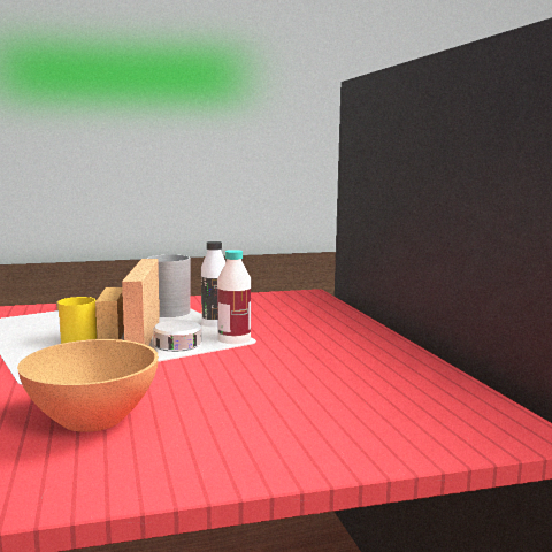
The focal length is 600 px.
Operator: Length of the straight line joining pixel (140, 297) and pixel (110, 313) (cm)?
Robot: 9.7 centimeters
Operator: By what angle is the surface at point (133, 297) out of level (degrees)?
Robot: 90 degrees
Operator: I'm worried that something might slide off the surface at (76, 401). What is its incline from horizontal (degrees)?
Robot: 69 degrees
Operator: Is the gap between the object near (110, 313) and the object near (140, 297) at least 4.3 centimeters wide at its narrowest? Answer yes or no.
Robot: No
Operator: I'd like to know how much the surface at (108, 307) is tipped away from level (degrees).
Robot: 88 degrees
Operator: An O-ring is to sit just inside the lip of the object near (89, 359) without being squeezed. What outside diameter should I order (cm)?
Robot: 16.1 centimeters
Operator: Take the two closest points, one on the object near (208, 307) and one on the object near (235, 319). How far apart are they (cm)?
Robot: 5.5 centimeters
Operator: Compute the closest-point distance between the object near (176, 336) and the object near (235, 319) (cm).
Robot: 3.3 centimeters
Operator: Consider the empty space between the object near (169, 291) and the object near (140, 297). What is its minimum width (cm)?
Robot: 2.6 centimeters
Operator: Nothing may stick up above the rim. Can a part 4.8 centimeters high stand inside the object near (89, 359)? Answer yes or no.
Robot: Yes
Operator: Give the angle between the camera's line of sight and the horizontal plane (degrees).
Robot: 11 degrees
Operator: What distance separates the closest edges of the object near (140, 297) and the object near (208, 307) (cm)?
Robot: 8.7 centimeters
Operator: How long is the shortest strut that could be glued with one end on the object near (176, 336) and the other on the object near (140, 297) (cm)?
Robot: 0.8 centimeters
